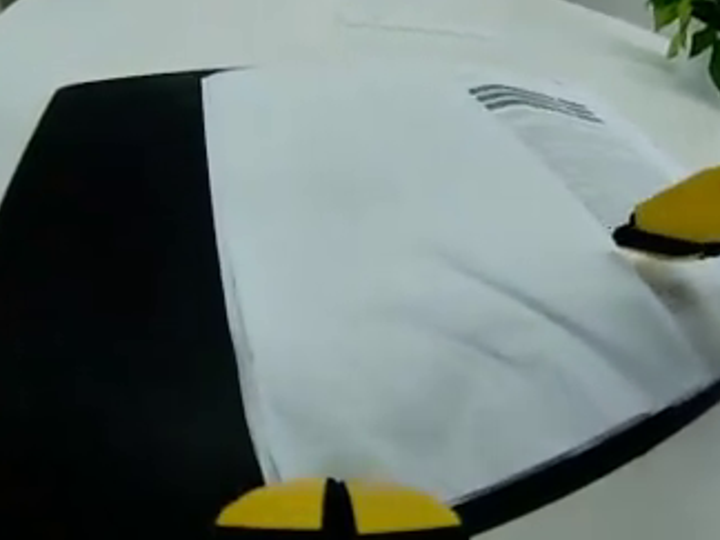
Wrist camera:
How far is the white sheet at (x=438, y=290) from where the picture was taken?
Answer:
17.9 cm
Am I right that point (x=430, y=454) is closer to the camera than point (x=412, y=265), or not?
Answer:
yes
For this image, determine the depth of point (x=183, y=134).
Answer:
24.1 cm
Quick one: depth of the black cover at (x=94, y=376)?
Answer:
13.3 cm
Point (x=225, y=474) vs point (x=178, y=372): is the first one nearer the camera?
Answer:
yes
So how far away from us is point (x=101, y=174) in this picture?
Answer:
20.6 cm
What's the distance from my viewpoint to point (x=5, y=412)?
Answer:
11.5 cm
